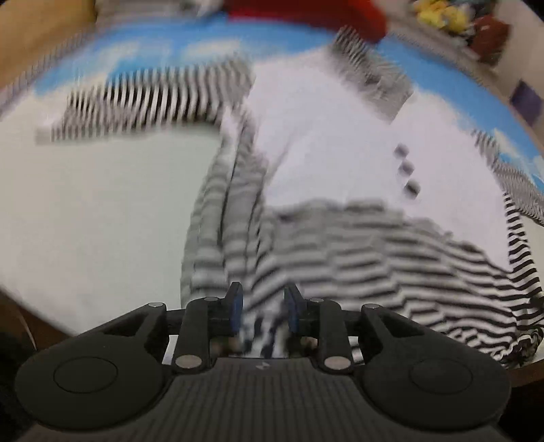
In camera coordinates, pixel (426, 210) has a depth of 26.6 centimetres.
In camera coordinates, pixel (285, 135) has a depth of 31.7 centimetres.
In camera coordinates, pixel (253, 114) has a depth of 33.6 centimetres.
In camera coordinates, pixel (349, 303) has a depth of 20.5 centimetres.
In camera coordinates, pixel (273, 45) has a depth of 51.9 centimetres.
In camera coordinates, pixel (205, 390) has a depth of 4.9 centimetres.
